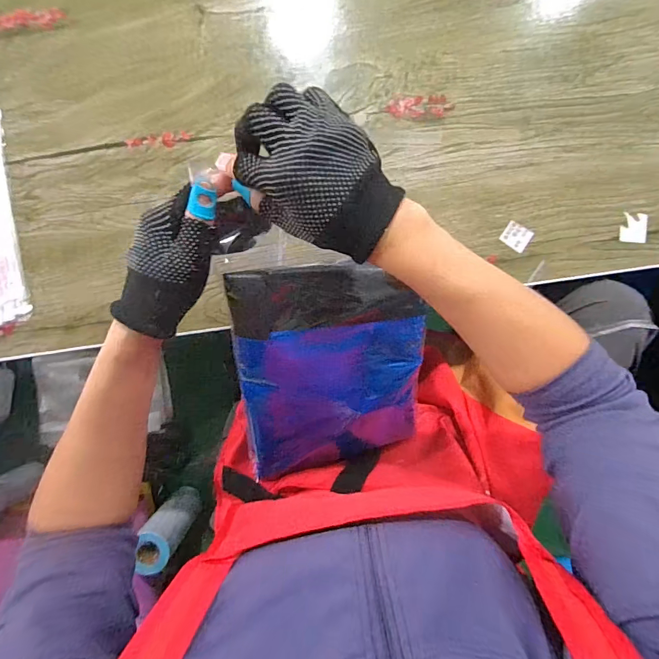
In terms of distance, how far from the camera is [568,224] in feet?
1.498

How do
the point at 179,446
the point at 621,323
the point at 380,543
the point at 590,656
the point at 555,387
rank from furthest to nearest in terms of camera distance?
the point at 179,446 > the point at 621,323 > the point at 555,387 > the point at 380,543 > the point at 590,656

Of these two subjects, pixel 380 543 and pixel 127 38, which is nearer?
pixel 380 543

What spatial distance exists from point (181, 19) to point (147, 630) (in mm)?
564

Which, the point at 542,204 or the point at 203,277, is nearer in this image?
the point at 203,277

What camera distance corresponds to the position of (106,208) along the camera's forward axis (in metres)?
0.447

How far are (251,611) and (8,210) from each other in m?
0.483

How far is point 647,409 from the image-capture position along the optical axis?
29.0 cm

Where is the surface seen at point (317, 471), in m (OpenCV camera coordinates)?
(-0.014, 0.165, 0.471)

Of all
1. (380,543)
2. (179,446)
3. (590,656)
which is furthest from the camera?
(179,446)

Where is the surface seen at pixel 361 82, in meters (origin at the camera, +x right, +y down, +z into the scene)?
(0.036, -0.278, 0.456)

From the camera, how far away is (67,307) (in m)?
0.448

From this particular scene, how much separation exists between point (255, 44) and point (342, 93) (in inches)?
4.43

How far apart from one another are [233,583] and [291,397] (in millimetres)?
192

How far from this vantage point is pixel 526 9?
1.505 ft

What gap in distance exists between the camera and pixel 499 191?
455mm

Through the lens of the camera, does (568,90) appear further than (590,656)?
Yes

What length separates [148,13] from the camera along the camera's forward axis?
454 millimetres

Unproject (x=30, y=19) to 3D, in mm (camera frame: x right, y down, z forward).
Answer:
(-330, -342, 447)

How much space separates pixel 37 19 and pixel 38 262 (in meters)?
0.269

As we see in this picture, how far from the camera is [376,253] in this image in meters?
0.290

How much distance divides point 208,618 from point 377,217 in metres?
0.264

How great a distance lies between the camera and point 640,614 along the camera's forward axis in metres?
0.205
